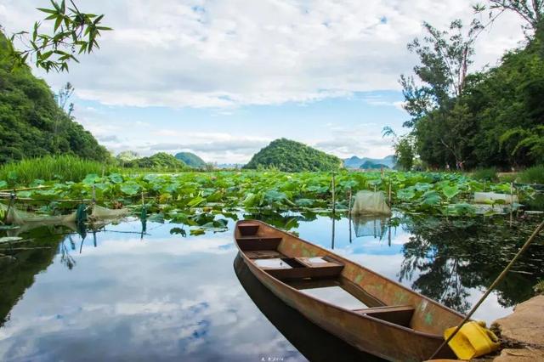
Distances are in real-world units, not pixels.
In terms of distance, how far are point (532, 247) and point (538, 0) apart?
12.8 meters

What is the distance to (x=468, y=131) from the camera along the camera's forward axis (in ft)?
69.4

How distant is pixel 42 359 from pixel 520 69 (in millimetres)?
19662

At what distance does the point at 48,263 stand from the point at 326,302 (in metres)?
3.36

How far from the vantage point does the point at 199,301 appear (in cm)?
337

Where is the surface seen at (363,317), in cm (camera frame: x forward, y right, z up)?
(223, 50, -74)

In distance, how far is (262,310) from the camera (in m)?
3.20

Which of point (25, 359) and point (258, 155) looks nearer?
point (25, 359)

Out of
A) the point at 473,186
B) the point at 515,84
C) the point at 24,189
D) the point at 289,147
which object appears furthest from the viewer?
the point at 289,147

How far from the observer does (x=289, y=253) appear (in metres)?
4.63

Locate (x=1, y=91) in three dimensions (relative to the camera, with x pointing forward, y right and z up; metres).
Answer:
(21.78, -14.39, 4.77)

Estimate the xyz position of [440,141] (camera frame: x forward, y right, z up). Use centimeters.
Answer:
(2312, 952, 223)

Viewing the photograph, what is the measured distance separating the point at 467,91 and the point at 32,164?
67.6 ft

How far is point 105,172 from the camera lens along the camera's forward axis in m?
12.2

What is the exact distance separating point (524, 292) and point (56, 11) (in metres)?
3.90

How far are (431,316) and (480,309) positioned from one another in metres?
1.06

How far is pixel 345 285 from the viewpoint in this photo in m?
3.50

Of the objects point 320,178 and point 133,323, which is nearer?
point 133,323

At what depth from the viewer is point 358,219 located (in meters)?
7.70

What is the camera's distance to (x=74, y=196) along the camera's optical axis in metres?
7.91

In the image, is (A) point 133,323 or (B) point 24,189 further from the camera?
(B) point 24,189

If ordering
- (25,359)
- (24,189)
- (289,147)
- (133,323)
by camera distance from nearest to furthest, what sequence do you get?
1. (25,359)
2. (133,323)
3. (24,189)
4. (289,147)

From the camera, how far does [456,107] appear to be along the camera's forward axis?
2052 cm
